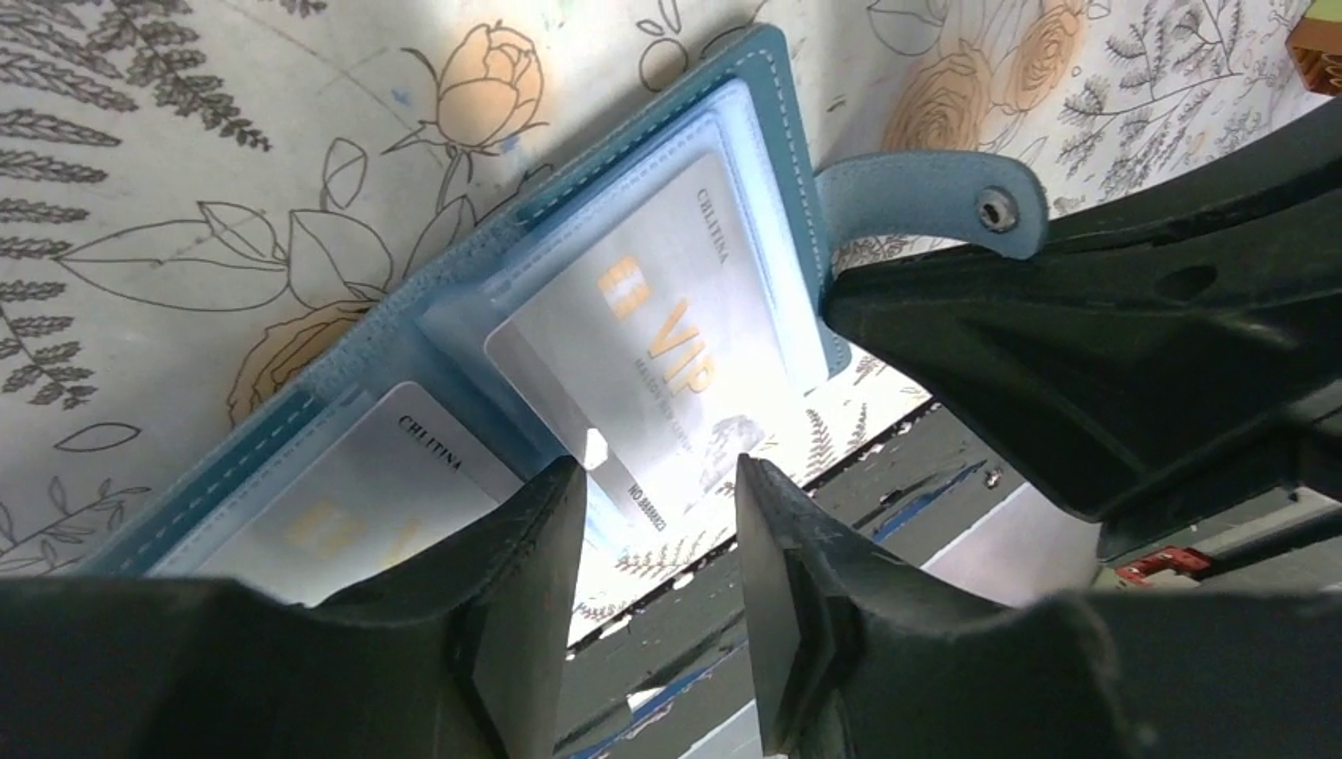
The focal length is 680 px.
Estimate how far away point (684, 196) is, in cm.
12.2
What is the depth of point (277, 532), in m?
0.107
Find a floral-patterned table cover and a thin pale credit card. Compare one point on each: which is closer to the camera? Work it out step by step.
Floral-patterned table cover: at (258, 146), depth ≈ 9.1 cm
Thin pale credit card: at (635, 354), depth ≈ 13.4 cm
Comparison: 9.1 < 13.4
Answer: floral-patterned table cover
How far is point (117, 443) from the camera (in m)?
0.101
